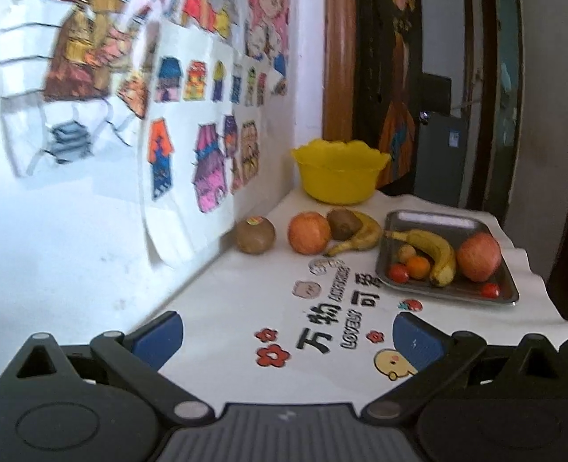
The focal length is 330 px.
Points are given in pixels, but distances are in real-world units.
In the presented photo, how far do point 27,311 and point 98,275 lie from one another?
0.078 m

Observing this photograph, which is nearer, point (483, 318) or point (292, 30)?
point (483, 318)

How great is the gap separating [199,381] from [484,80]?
269.2 centimetres

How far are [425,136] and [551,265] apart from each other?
113.2 centimetres

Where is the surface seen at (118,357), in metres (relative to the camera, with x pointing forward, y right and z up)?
(0.074, -0.044, -0.033)

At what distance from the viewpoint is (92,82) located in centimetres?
20.5

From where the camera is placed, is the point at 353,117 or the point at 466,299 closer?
the point at 466,299

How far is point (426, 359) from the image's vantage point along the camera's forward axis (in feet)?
0.320

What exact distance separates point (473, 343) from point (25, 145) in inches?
9.85

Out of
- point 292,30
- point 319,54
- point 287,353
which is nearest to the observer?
point 287,353

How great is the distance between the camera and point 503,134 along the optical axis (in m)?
2.028

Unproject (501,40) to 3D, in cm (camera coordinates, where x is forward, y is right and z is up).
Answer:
(176.8, 163.0, 144.8)

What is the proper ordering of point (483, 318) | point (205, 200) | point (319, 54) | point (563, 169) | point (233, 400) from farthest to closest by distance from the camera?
point (563, 169), point (319, 54), point (205, 200), point (483, 318), point (233, 400)

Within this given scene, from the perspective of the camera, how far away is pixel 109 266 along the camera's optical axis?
25.9cm

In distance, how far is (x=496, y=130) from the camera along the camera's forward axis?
204.9cm

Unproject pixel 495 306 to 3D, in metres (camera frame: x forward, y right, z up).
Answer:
(0.345, 0.267, -0.094)

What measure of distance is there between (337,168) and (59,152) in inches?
26.73

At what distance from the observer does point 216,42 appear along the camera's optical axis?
35.6 centimetres

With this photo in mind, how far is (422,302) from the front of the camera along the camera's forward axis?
1.194 feet

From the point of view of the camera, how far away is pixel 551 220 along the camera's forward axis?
1062 mm

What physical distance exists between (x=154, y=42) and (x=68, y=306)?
0.245 meters

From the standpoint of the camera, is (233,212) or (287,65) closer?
(233,212)

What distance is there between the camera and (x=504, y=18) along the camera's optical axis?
1653 mm
